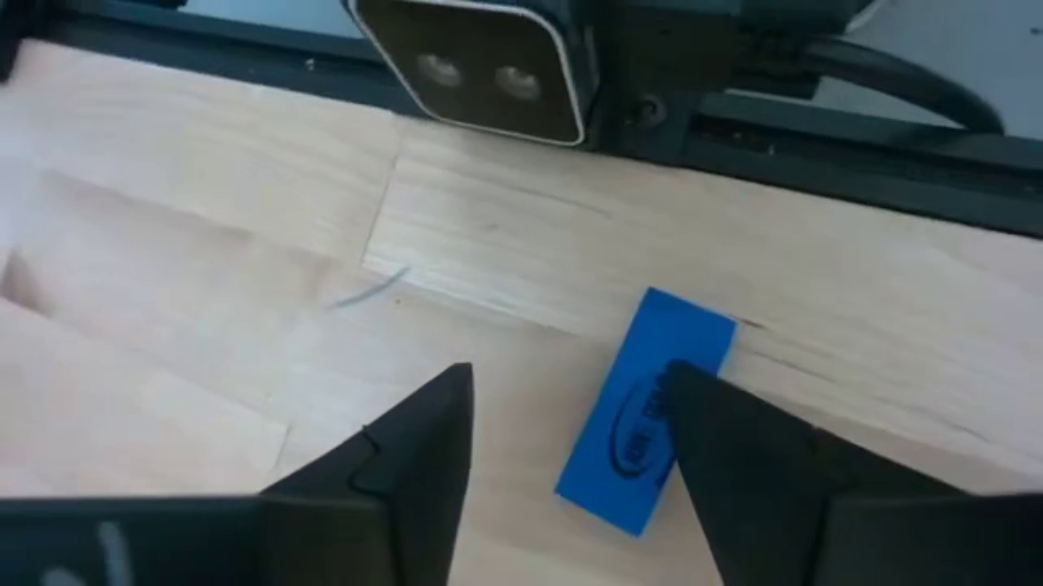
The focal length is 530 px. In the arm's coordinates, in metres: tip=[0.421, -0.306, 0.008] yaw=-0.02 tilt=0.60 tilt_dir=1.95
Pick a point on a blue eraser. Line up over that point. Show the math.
Blue eraser: pixel (647, 412)
Going straight down, the gripper lands at: (582, 391)
Error right in the picture ≈ 0.014 m
Error up in the picture ≈ -0.005 m
Picture right, in the arm's axes = (cos(yaw), sin(yaw)) = (cos(-0.02), sin(-0.02)) = (1.000, -0.020)
Picture up, in the arm's axes = (-sin(yaw), cos(yaw)) = (0.020, 1.000)
Move = error right × picture right + error up × picture up = 0.014 × (1.000, -0.020) + (-0.005) × (0.020, 1.000) = (0.014, -0.005) m
Target = tip + move = (0.421, -0.306) + (0.014, -0.005) = (0.435, -0.311) m
Distance to move = √(0.014² + (-0.005)²) = 0.015 m
Lined up before the move (within 0.02 m)? 0.015 < 0.02, so yes
